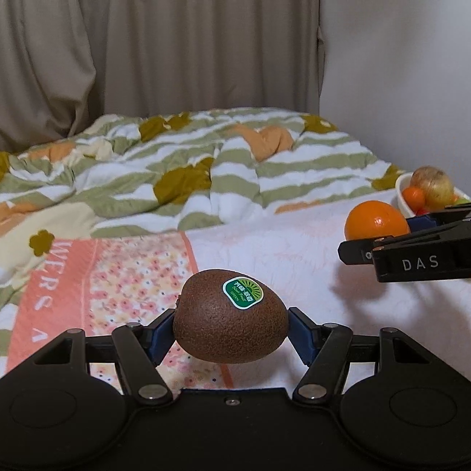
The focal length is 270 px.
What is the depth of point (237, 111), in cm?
111.2
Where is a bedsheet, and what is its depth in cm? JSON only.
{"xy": [269, 250], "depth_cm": 27.6}
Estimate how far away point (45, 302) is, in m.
0.213
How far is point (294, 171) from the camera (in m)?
0.763
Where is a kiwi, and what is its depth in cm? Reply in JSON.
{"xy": [229, 321], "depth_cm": 12.1}
